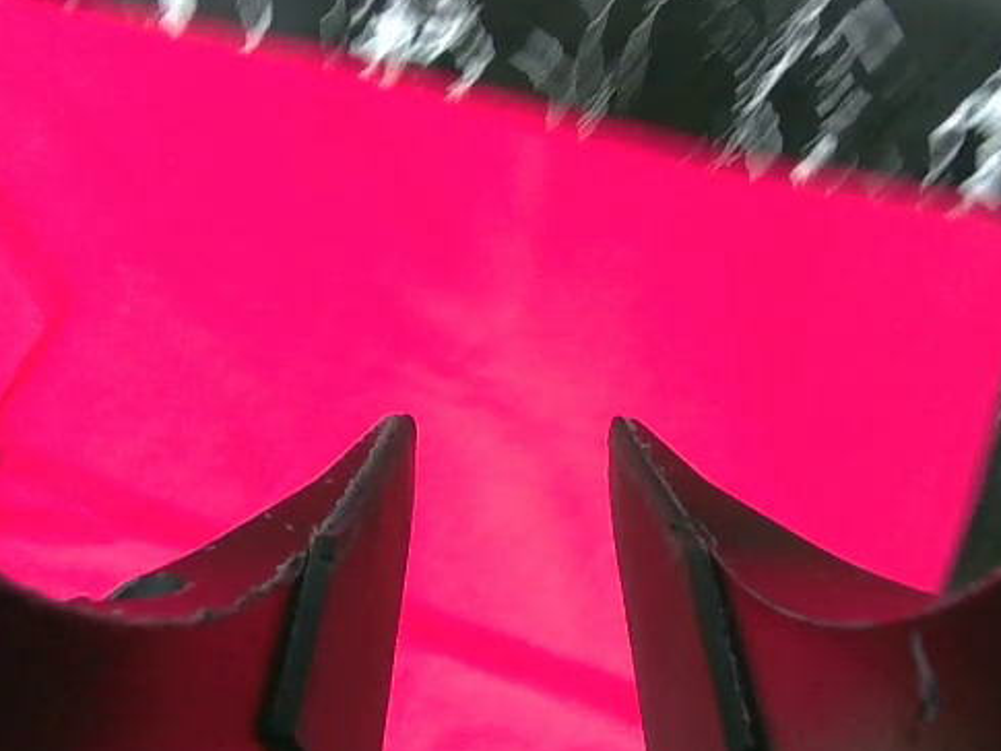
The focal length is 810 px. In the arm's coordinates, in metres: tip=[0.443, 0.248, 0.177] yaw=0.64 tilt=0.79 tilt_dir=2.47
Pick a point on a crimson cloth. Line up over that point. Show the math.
Crimson cloth: pixel (153, 265)
Where the gripper would land: (625, 330)
Offset right in the picture ≈ -0.205 m
Offset up in the picture ≈ 0.026 m
Picture right, in the arm's axes = (cos(yaw), sin(yaw)) = (cos(0.64), sin(0.64)) = (0.802, 0.597)
Picture up, in the arm's axes = (-sin(yaw), cos(yaw)) = (-0.597, 0.802)
Move = offset right × picture right + offset up × picture up = -0.205 × (0.802, 0.597) + 0.026 × (-0.597, 0.802) = (-0.180, -0.102) m
New position = tip + move = (0.443, 0.248) + (-0.180, -0.102) = (0.263, 0.146) m
Length of the move = √((-0.180)² + (-0.102)²) = 0.207 m
Lined up before moving (within 0.02 m)? 0.207 ≥ 0.02, so no
